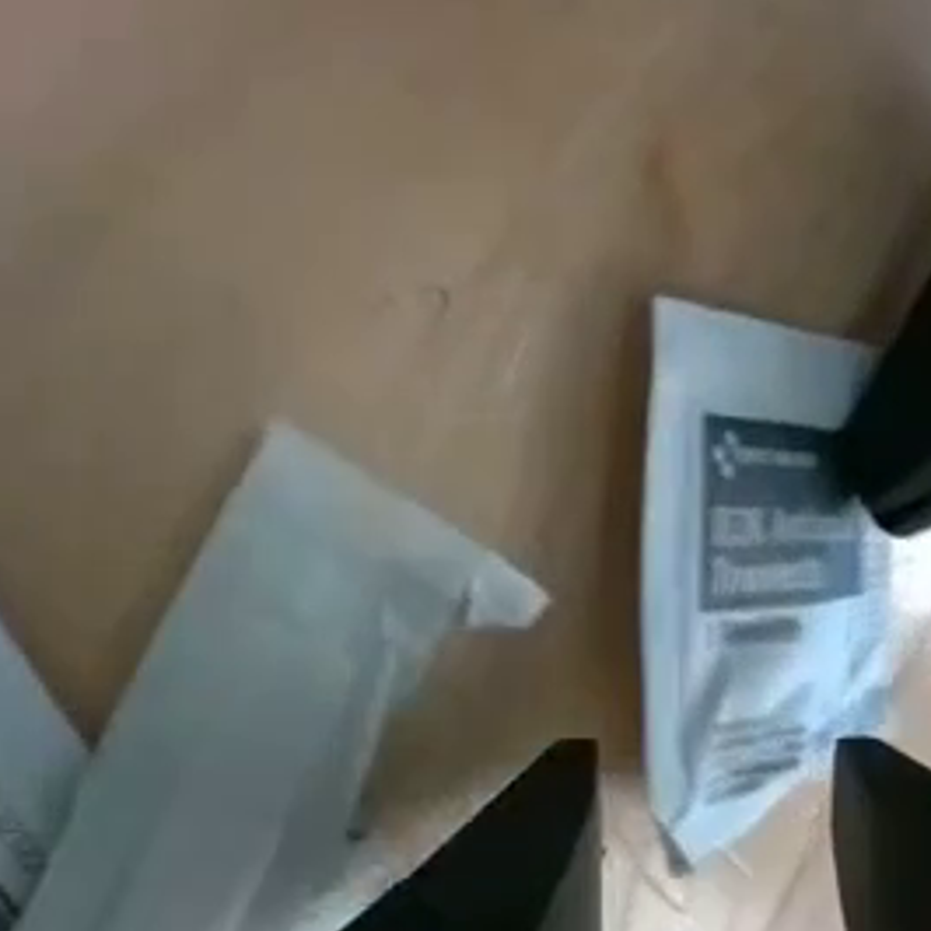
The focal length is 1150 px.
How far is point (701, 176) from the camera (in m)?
0.113
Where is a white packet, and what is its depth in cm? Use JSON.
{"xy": [761, 544], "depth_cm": 12.5}
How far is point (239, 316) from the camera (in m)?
0.084
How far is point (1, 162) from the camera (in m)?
0.071
